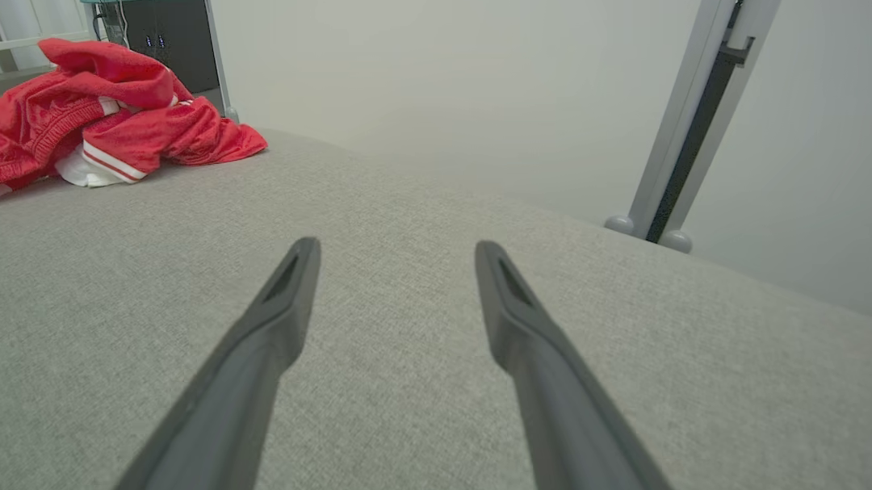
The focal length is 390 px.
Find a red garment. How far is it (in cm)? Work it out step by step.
Position in the image: (111, 98)
Opposite edges: (99, 42), (116, 175)
Size in pixels = sqrt((116 - 99)**2 + (175 - 42)**2) = 134 px
Real size ~ 12.3 cm
Depth = focal length * real size / size in pixels = 390 * 12.3 / 134 = 35.8 cm
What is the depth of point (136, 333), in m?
0.217
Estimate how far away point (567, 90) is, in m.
0.560
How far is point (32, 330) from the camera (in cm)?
22.2
